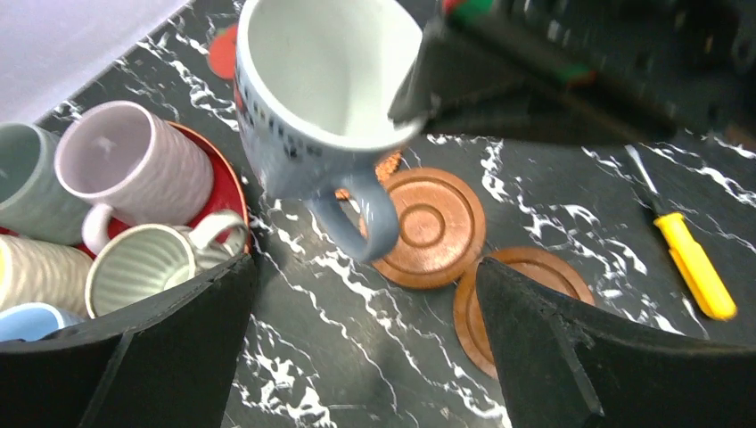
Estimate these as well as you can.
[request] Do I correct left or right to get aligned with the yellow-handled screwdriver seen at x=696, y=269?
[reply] right
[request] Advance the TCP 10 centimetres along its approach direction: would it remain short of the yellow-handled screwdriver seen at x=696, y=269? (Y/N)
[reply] N
